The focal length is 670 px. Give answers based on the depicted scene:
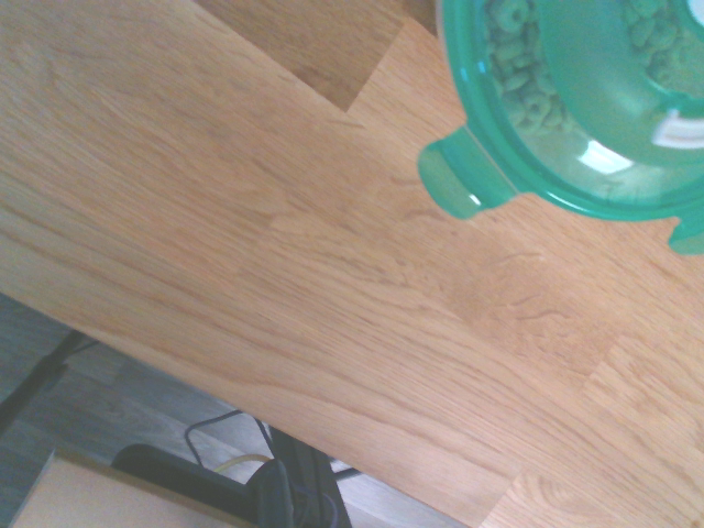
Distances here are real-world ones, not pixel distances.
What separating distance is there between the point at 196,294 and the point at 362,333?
8.8 cm

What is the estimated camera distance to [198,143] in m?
0.31

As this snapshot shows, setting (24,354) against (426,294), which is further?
(24,354)

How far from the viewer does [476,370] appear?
0.37m

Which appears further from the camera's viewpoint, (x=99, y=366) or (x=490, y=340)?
(x=99, y=366)

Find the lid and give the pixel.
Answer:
[572,99]

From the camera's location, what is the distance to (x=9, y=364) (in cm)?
129.0

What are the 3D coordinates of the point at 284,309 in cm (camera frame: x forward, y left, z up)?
(33.9, 3.5, -2.6)

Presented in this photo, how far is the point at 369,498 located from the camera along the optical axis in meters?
1.49

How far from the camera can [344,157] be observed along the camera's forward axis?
1.057 feet

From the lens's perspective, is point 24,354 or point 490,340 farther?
point 24,354

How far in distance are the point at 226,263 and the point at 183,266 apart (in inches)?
0.79

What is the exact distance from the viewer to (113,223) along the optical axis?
12.13 inches

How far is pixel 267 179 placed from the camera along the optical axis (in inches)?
12.50

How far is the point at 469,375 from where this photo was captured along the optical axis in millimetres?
374

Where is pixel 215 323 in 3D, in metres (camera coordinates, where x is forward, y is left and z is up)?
(0.333, 0.069, -0.033)

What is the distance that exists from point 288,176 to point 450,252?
94 millimetres

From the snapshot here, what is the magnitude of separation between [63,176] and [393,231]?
0.15 metres
